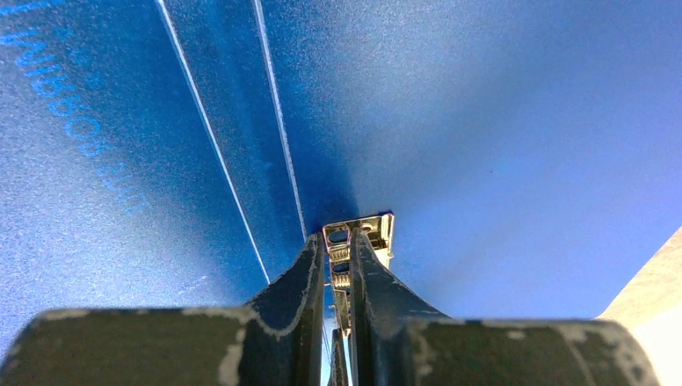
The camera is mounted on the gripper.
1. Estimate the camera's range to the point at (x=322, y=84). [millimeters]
94
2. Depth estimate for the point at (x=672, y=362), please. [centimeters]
50.4
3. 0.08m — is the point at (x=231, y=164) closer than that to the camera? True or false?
false
